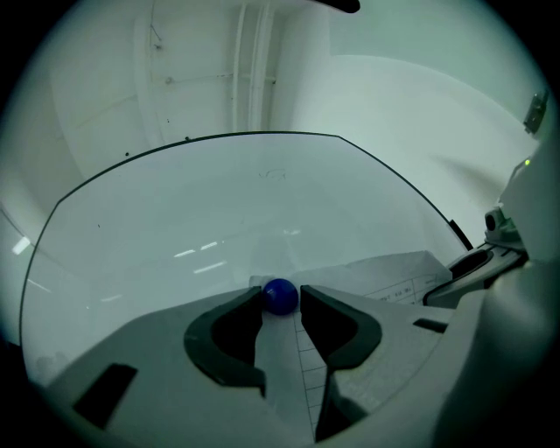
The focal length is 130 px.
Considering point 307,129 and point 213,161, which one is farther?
point 307,129

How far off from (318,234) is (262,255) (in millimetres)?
64

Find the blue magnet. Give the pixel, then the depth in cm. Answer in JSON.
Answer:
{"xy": [280, 297], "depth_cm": 9.9}

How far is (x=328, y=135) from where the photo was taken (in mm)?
498

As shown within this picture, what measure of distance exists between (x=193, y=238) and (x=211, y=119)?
227.9 cm

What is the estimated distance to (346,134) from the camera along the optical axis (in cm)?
88.1

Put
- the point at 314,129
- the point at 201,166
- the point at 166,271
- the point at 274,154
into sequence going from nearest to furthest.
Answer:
the point at 166,271, the point at 201,166, the point at 274,154, the point at 314,129

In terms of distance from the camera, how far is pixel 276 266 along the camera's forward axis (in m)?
0.11

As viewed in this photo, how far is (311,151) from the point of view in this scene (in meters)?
0.31

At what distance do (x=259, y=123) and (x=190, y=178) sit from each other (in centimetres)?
210.0

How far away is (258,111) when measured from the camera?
4.943 ft

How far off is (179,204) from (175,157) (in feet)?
0.57

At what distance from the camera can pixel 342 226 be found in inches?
6.06

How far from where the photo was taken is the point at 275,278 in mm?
106

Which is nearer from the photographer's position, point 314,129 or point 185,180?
point 185,180

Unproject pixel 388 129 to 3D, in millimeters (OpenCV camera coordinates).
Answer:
(681, -594, 592)

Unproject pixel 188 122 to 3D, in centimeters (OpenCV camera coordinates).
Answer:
(-133.9, -145.5, 139.6)

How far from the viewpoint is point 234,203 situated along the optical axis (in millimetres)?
157
